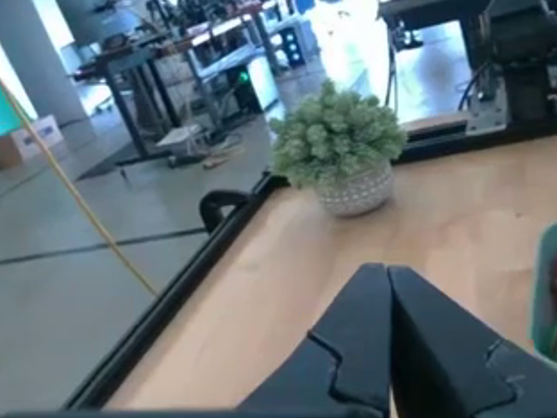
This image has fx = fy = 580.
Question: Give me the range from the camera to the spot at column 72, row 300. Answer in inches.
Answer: 110.5 in or so.

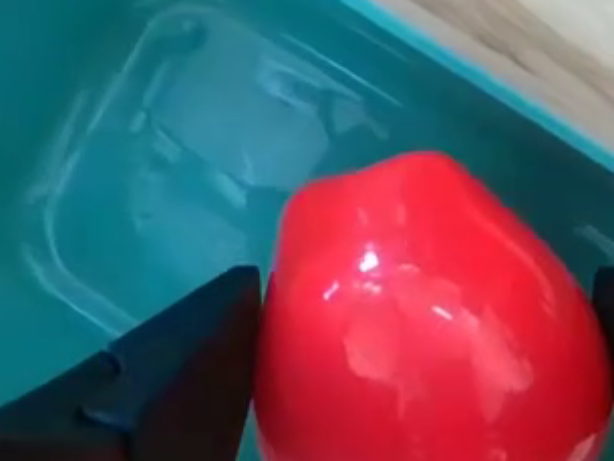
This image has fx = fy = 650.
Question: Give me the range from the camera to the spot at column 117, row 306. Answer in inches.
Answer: 6.1 in or so.

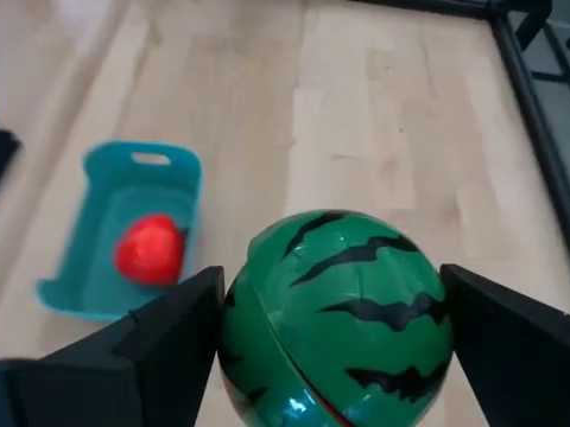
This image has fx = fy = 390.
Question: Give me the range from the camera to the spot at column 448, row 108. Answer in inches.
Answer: 19.2 in or so.

